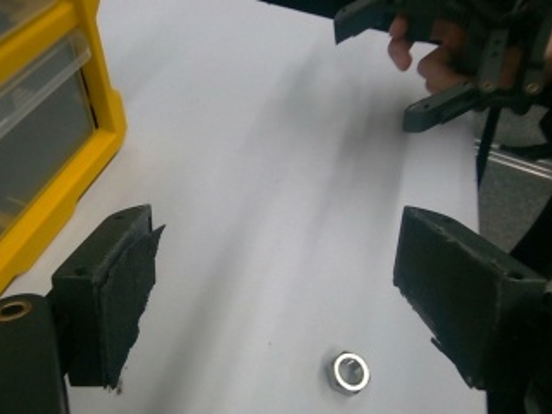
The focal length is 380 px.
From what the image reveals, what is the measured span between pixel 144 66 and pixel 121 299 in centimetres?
33.6

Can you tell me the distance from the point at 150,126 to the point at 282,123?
0.116 m

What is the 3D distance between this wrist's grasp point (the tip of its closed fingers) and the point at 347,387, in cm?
14.2

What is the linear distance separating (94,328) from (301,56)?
15.41 inches

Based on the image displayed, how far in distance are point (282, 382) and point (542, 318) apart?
0.175 meters

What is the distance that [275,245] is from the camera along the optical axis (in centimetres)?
26.9

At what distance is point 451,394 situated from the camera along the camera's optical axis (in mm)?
233

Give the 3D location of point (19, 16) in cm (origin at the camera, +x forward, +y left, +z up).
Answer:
(17.0, 12.4, 9.3)

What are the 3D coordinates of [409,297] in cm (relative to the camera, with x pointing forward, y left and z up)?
(9.8, -3.4, -2.3)

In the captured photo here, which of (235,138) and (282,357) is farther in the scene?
(235,138)

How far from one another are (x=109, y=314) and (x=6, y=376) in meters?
0.021

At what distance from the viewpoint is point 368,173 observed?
32.4 cm

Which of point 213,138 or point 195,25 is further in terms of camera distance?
point 195,25

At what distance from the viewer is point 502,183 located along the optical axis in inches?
52.00

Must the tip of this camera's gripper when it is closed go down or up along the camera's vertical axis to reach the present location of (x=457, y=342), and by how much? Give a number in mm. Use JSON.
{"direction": "down", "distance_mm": 21}

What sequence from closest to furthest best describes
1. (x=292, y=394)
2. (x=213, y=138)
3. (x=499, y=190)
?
(x=292, y=394) → (x=213, y=138) → (x=499, y=190)

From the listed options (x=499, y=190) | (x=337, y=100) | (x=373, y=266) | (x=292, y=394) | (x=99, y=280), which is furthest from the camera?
(x=499, y=190)

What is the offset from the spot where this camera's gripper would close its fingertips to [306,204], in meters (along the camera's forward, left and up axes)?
(0.181, -0.023, 0.010)

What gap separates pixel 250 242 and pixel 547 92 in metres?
0.267

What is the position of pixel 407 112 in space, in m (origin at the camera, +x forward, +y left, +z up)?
(0.236, -0.080, 0.057)

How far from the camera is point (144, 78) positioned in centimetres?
34.6

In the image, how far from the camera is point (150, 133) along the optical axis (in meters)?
0.309

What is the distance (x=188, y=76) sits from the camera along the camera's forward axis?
358 millimetres

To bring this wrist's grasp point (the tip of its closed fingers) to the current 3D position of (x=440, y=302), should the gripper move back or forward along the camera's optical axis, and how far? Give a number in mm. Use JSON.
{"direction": "back", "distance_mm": 28}

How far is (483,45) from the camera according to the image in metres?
0.251

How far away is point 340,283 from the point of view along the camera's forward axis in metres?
0.261

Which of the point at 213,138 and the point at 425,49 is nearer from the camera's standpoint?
the point at 213,138
